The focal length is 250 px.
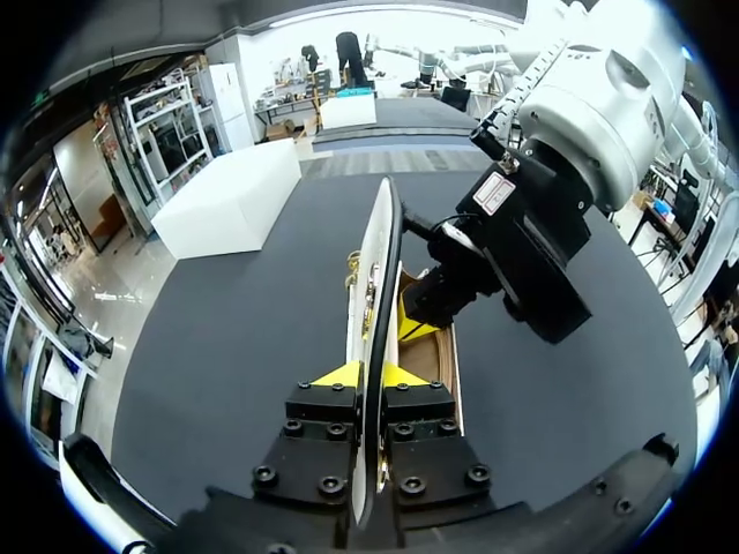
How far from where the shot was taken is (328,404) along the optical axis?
78mm

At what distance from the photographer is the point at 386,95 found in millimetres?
3940

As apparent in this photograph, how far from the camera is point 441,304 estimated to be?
0.632ft

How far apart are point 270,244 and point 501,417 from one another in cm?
55.2

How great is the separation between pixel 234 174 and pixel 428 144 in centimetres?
93.2

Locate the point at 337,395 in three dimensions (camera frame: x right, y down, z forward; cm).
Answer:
(-1.2, 4.5, 8.4)

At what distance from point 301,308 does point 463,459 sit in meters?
0.37

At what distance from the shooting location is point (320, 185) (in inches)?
27.89

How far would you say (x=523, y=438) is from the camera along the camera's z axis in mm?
216

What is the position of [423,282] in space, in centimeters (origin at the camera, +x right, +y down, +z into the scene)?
(4.4, 0.6, 19.4)

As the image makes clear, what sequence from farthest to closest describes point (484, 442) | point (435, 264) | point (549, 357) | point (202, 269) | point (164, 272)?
point (164, 272)
point (202, 269)
point (435, 264)
point (549, 357)
point (484, 442)

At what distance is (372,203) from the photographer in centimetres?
60.1

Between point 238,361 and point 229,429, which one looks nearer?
point 229,429

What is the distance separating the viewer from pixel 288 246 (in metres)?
0.51

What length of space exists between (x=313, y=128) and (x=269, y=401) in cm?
536.3

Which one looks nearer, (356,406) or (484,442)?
(356,406)

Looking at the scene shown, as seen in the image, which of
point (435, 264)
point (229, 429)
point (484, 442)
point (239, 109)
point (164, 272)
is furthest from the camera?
point (239, 109)

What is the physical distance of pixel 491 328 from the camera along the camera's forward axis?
1.105 ft

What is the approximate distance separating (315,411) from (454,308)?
152 millimetres

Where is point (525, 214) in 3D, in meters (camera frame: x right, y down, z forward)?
(0.086, -0.034, 0.111)

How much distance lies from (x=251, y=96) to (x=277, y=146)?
4904 mm

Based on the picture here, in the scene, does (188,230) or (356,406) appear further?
(188,230)

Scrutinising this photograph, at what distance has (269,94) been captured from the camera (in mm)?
3866
